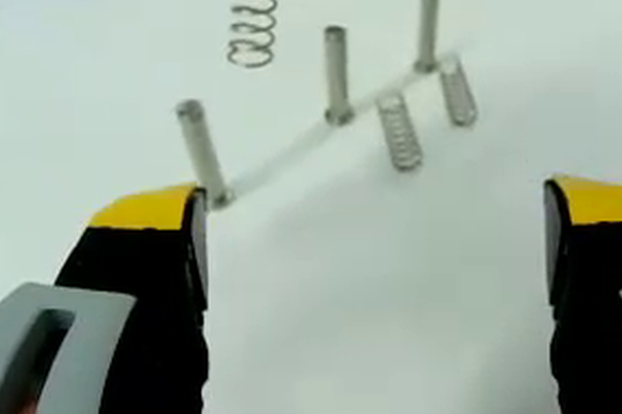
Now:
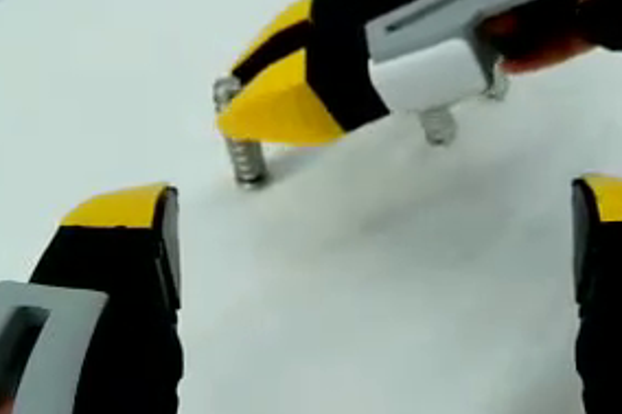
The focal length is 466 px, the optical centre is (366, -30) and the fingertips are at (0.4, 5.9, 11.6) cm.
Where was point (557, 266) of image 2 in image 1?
[528, 280]
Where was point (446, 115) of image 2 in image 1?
[413, 143]
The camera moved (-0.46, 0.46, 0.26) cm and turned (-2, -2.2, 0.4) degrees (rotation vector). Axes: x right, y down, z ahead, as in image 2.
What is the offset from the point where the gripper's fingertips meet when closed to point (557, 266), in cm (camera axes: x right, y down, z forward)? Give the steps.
Same point in image 1: (528, 280)
Lens distortion: too large to triangulate
Estimated depth ≈ 14.7 cm
Right of the camera ≈ 7.6 cm
Down from the camera ≈ 11.8 cm
Offset = (right, down, depth) - fingertips = (7.6, 11.8, 14.7) - (0.4, 5.9, 11.6) = (7.2, 5.9, 3.1) cm
Is that point where the fingertips would close? no
